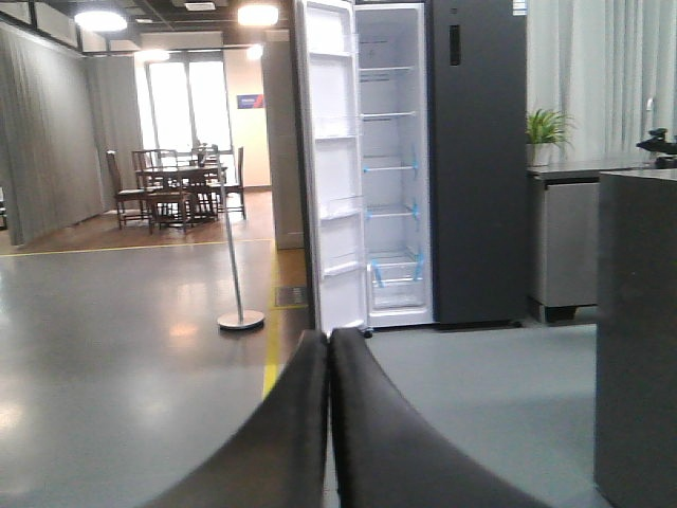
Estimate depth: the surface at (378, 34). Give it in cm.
It's 303.2 centimetres away.
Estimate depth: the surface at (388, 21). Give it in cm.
It's 281.4 centimetres away.
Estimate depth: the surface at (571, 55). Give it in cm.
It's 335.4 centimetres away.
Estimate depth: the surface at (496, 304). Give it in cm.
It's 281.0 centimetres away.
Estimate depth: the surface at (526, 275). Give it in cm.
It's 279.9 centimetres away.
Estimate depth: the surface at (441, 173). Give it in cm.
It's 268.1 centimetres away.
